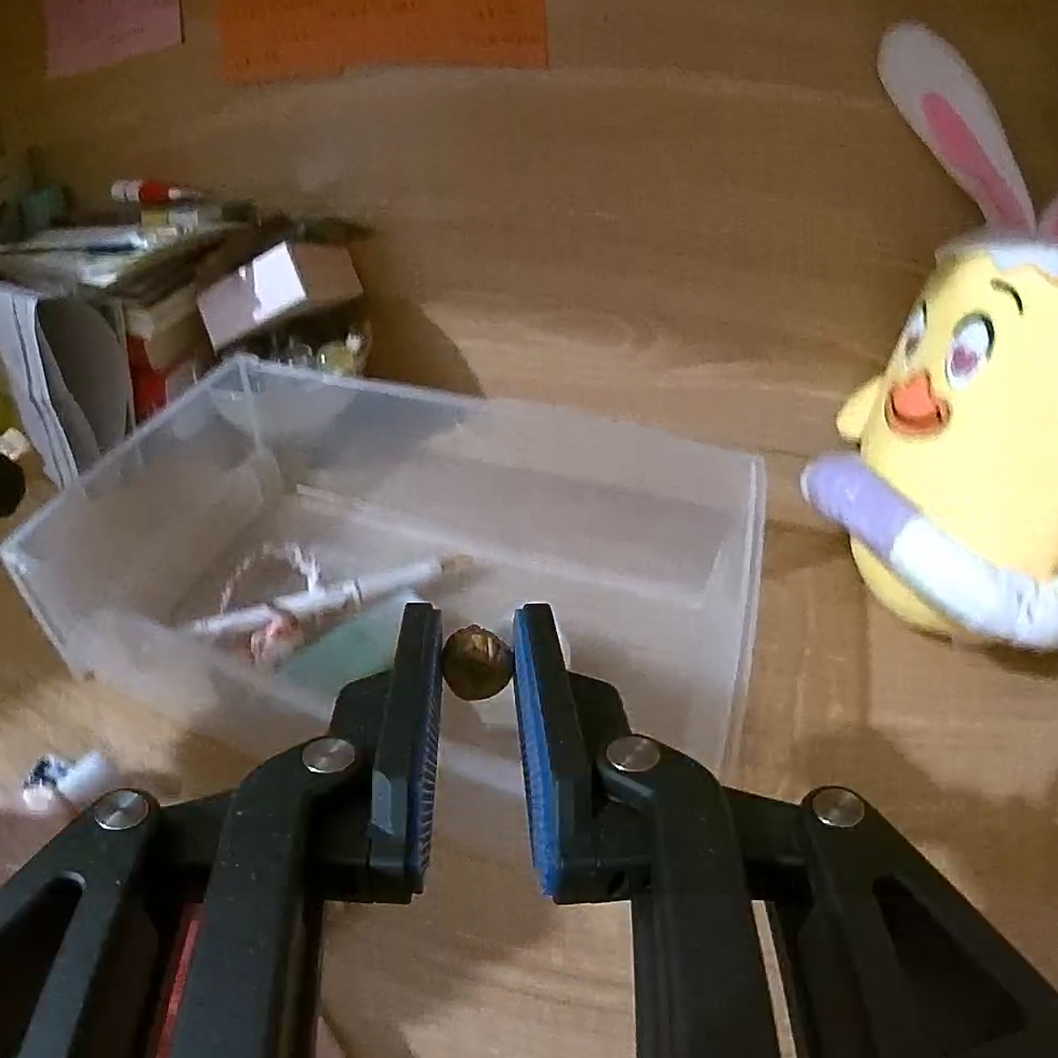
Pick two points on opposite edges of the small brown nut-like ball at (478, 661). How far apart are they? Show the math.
Actual size ~ 1.5 cm
Endpoints: (478, 625), (478, 701)
Size in the image = 701 - 625 = 76 px
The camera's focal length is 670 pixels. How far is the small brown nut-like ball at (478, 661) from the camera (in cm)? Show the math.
Distance from the camera = focal length * actual size / size in the image = 670 * 1.5 / 76 = 13.2 cm
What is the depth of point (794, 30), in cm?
24.5
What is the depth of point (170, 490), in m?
0.29
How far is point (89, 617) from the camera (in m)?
0.20
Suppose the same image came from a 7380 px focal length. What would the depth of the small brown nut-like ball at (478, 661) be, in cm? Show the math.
Distance from the camera = focal length * actual size / size in the image = 7380 * 1.5 / 76 = 145.7 cm
